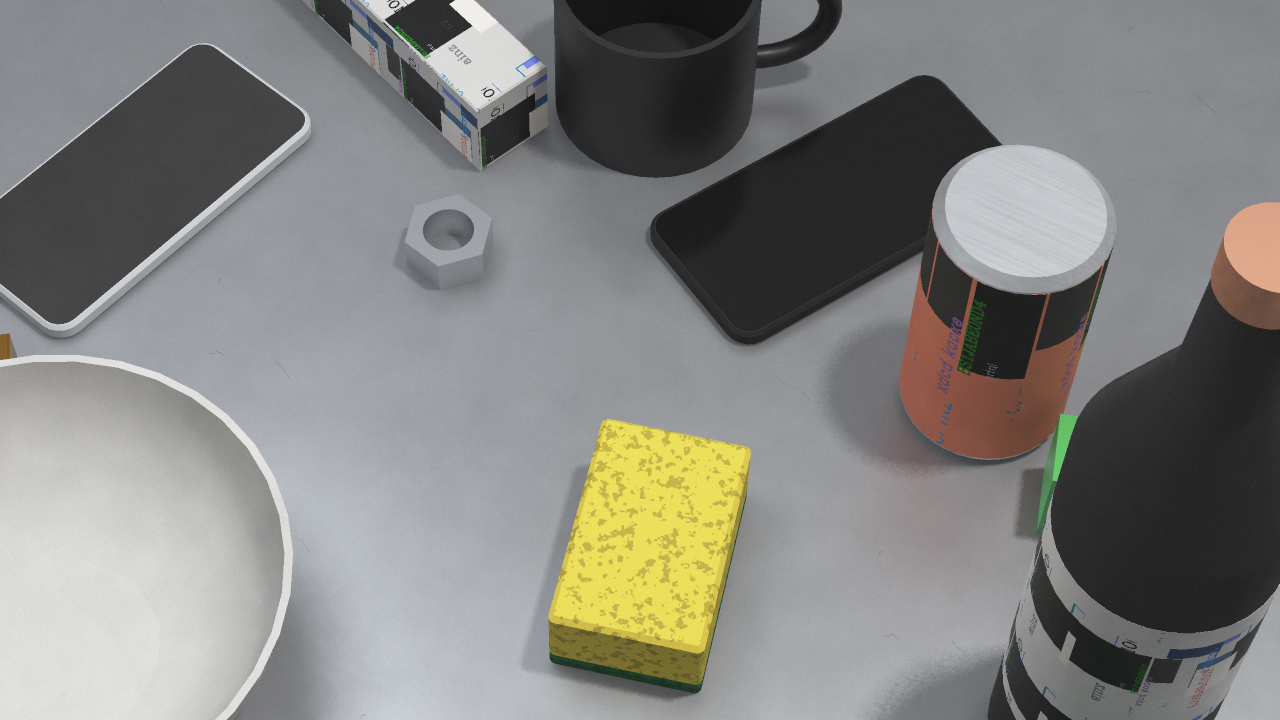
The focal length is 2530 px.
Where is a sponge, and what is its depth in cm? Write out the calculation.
Pixel: (649, 556)
Edges: (619, 676), (676, 433)
Size in pixels = √((676 − 619)² + (676 − 433)²) = 250 px
Real size ≈ 9.4 cm
Depth = focal length × real size ÷ size in pixels = 2530 × 9.4 ÷ 250 = 95.1 cm
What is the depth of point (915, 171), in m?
1.054
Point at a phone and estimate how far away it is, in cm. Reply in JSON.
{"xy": [139, 186], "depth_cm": 104.2}
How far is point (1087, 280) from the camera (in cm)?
89.3
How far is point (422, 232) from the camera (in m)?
1.021
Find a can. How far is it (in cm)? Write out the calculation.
Pixel: (1004, 299)
Edges: (918, 280), (1089, 323)
Size in pixels = √((1089 − 918)² + (323 − 280)²) = 176 px
Real size ≈ 6.4 cm
Depth = focal length × real size ÷ size in pixels = 2530 × 6.4 ÷ 176 = 92.0 cm
